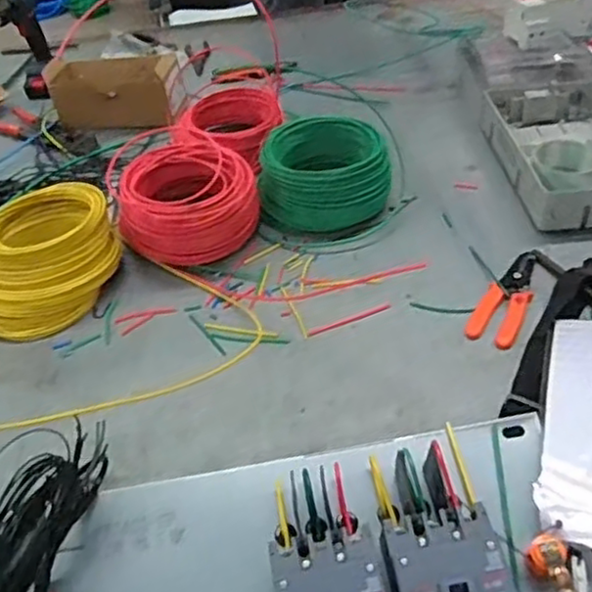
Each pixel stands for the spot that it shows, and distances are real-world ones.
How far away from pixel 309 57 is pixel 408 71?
202mm

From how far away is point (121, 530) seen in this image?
544mm

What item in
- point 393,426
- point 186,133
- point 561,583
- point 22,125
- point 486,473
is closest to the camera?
point 561,583

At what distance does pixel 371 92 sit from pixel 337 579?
93.6cm

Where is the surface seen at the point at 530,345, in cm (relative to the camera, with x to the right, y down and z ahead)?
(24.6, 5.1, 71.7)

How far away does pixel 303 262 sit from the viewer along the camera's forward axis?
0.855m

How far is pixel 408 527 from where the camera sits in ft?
1.630

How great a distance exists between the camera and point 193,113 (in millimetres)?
1033

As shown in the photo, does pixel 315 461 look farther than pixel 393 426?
No

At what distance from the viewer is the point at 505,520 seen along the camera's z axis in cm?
53.7

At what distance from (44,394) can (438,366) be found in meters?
0.426

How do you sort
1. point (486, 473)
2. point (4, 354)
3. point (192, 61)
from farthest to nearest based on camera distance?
point (192, 61) → point (4, 354) → point (486, 473)

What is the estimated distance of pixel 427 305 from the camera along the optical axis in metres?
0.785

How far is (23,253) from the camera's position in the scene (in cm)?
80.7

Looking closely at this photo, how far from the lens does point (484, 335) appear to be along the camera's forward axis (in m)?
0.740

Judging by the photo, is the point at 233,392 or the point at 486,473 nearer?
the point at 486,473

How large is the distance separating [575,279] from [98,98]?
842 mm

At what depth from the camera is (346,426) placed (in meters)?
0.671

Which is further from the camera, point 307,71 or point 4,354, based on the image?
point 307,71

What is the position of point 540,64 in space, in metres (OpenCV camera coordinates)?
(0.391, -0.372, 1.064)

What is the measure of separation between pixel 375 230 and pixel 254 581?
1.637 feet

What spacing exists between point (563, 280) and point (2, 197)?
0.810m

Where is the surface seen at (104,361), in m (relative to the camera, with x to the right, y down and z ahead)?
(-0.220, 0.074, 0.767)
